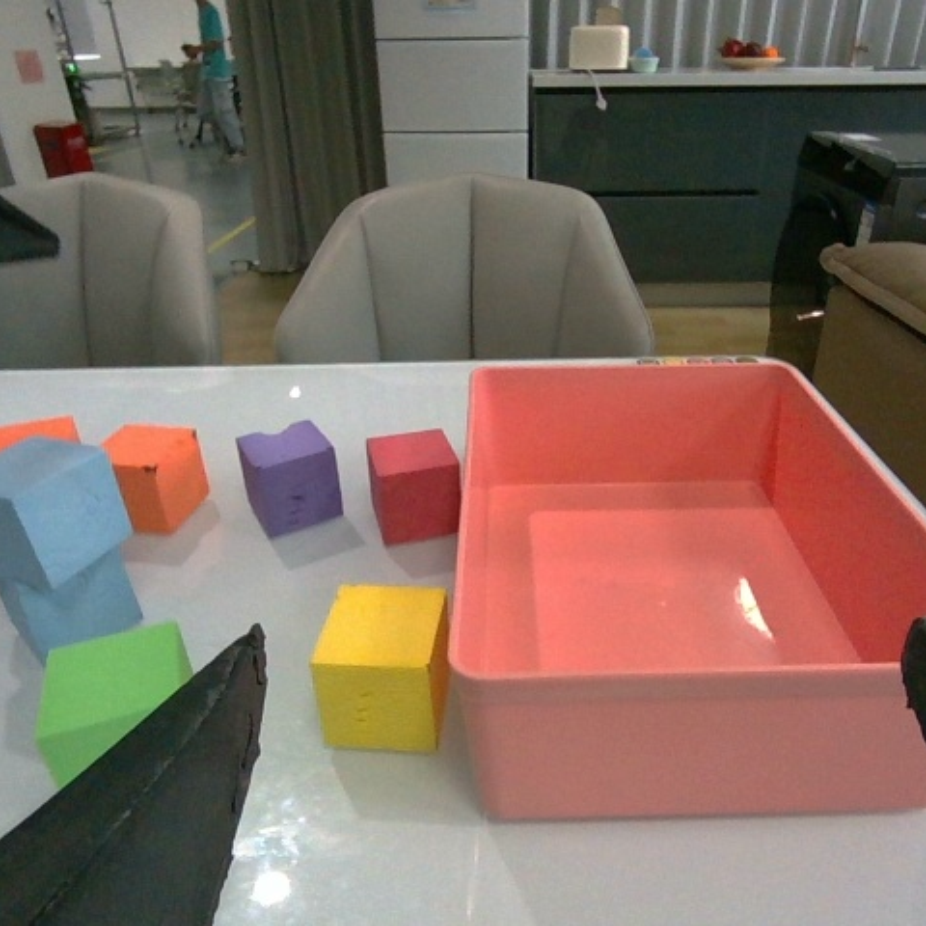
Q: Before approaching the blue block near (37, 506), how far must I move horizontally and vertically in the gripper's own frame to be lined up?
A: 0.249 metres to the left, 0.148 metres down
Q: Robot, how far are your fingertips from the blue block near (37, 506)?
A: about 0.392 metres
